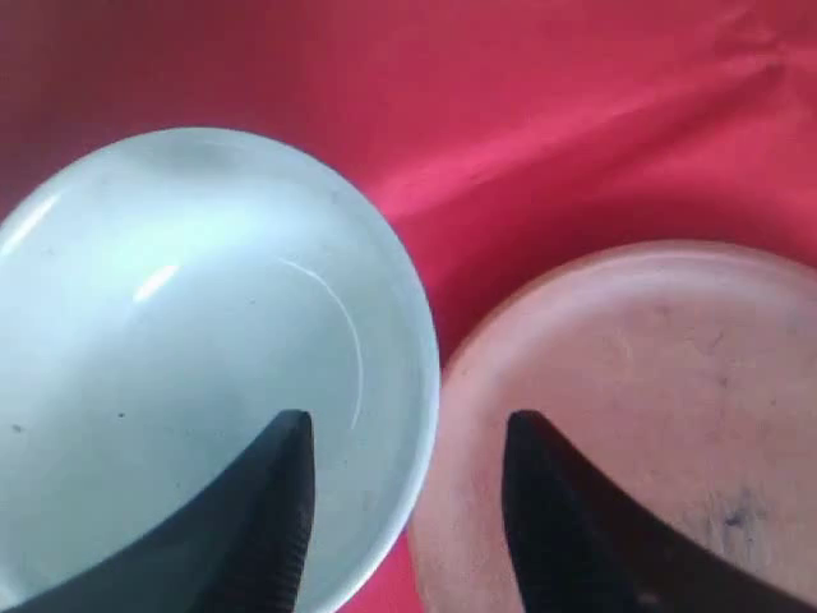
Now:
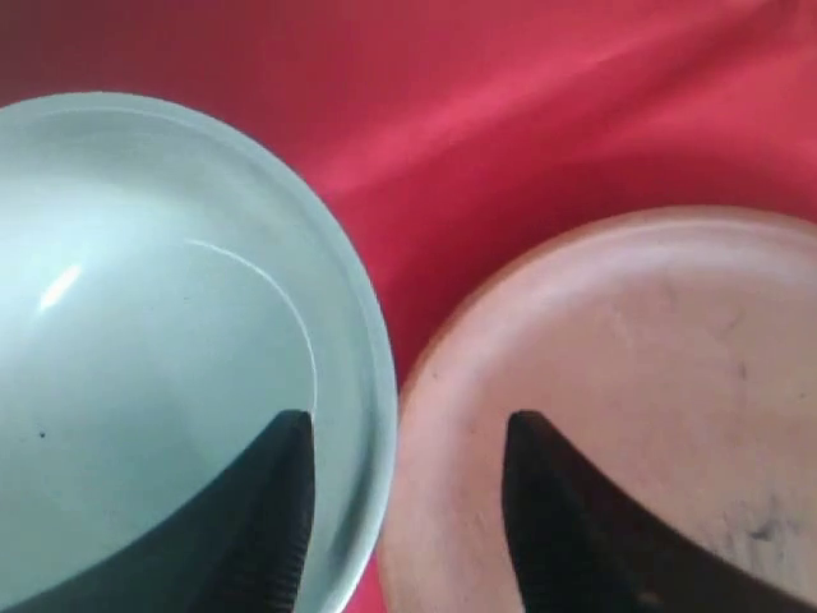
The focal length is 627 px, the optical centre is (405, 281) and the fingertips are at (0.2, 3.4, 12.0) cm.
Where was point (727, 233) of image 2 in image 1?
[716, 264]
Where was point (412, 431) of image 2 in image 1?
[444, 419]
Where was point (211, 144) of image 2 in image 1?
[296, 171]
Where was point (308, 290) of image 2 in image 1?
[362, 296]
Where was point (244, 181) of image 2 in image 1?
[319, 203]
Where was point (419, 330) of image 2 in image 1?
[451, 336]
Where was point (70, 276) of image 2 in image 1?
[159, 277]
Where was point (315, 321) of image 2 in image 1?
[365, 324]
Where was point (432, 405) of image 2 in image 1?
[460, 399]
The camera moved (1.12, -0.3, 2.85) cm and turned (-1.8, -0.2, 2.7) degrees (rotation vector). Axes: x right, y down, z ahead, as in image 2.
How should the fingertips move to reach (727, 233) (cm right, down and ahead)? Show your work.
Same point in image 1: (716, 264)
Lens distortion: small, but the point shifts too little to triangulate reliably
Depth by eye: about 14.8 cm
Right of the camera = (x - centre x) * depth / focal length = (727 - 405) * 14.8 / 627 = 7.6 cm
Down from the camera = (y - centre y) * depth / focal length = (233 - 281) * 14.8 / 627 = -1.1 cm
Offset = (right, down, depth) - fingertips = (7.6, -1.1, 14.8) - (0.2, 3.4, 12.0) = (7.4, -4.5, 2.8) cm
Between the fingers? no
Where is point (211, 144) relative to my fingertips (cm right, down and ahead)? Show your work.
Same point in image 1: (296, 171)
Lens distortion: small
Without the rotation = (296, 171) rotated by (1.8, 0.2, -2.7) degrees = (292, 156)
Parallax in x = 292 - 211 = 81 px
Pixels from centre = 292 - 405 = -113 px
Depth = (focal length * move right - pixels from centre * move ahead) / parallax = (627 * 1.12 - (-113) * 2.85) / 81 = (702.24 - (-322.05)) / 81 = 1024.29 / 81 = 12.6 cm
Right of the camera = (x - centre x) * depth / focal length = (211 - 405) * 12.6 / 627 = -3.9 cm
Down from the camera = (y - centre y) * depth / focal length = (144 - 281) * 12.6 / 627 = -2.8 cm
Offset = (right, down, depth) - fingertips = (-3.9, -2.8, 12.6) - (0.2, 3.4, 12.0) = (-4.1, -6.2, 0.6) cm
Between the fingers? no
